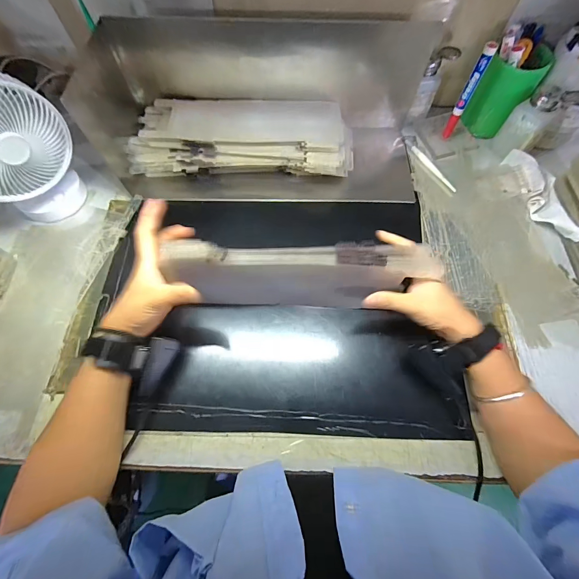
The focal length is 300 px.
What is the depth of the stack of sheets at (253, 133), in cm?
51.2
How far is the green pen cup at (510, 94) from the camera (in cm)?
52.1
